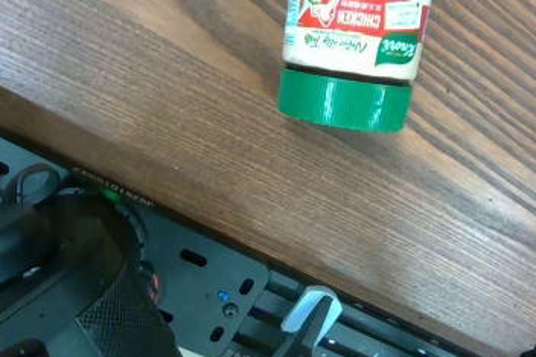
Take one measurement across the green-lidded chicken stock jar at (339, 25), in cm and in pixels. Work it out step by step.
True size ≈ 6.2 cm
Endpoints: (287, 18), (423, 38)
Apparent size = √((423 − 287)² + (38 − 18)²) = 137 px
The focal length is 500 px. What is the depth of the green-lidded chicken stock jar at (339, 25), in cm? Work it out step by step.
Depth = focal length × true size / apparent size = 500 × 6.2 / 137 = 22.6 cm
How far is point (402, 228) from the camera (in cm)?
32.0
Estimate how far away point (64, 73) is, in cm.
26.1
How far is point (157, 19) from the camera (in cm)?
26.0
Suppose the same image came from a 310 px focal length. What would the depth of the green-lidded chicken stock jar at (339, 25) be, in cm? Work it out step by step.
Depth = focal length × true size / apparent size = 310 × 6.2 / 137 = 14.0 cm
